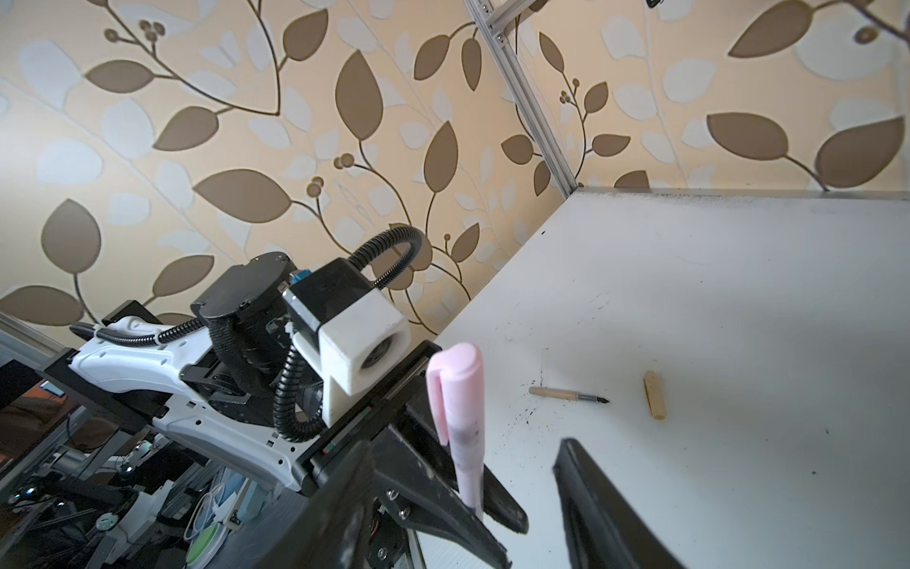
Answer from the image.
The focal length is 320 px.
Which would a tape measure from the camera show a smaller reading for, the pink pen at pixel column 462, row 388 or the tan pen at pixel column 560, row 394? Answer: The pink pen
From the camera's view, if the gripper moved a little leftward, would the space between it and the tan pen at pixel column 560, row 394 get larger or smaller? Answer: Larger
